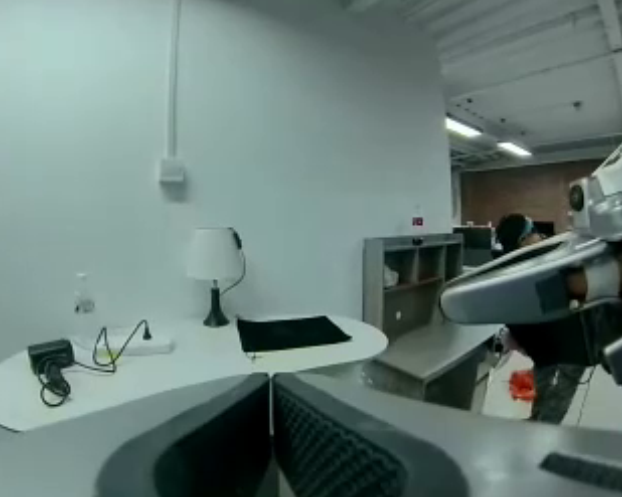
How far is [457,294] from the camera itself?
18.6 centimetres

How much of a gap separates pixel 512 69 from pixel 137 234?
138.74 inches

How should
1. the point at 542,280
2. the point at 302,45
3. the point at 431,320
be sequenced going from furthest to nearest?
1. the point at 431,320
2. the point at 302,45
3. the point at 542,280

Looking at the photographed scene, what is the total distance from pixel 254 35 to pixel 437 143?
1467mm

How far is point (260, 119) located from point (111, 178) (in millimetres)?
665

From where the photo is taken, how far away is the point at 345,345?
0.933 m

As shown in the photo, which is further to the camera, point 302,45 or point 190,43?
point 302,45

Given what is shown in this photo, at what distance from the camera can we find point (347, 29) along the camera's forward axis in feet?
4.964

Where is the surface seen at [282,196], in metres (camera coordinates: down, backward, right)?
(-0.233, -1.327, -0.123)

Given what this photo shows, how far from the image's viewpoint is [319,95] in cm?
141.3

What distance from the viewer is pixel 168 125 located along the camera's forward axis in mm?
1009

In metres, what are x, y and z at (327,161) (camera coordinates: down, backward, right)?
(-0.426, -1.463, 0.084)

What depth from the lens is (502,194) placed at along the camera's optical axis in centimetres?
545.8

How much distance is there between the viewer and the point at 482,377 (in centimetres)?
185.0

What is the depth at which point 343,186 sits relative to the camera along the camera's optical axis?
5.038 ft

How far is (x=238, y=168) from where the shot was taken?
3.912 ft

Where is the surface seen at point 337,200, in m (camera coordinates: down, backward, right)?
(-0.242, -1.517, 0.134)

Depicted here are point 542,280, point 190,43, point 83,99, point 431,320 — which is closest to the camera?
point 542,280

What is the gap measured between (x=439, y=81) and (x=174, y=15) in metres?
1.940

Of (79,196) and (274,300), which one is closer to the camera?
(79,196)

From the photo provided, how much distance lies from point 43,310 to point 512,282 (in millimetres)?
1216

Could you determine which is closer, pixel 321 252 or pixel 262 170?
pixel 262 170

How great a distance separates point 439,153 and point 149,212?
1.941m
